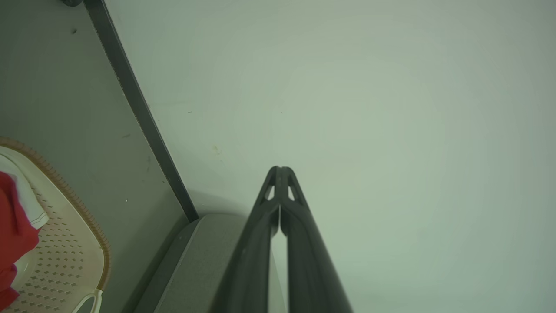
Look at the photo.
Prompt: What's the z-distance of the point at (428, 238) from the camera? (Unit: centimetres) No need to be exact. Spell it out.
Response: Sixty-nine centimetres.

Prompt: How far from the camera would you say the point at (221, 34) is? (Unit: centimetres) No need to be exact. Spell it out.
Response: Forty-seven centimetres.

Prompt: Which is at a greater distance from the camera, the point at (470, 259) or the point at (89, 98)?
Response: The point at (470, 259).

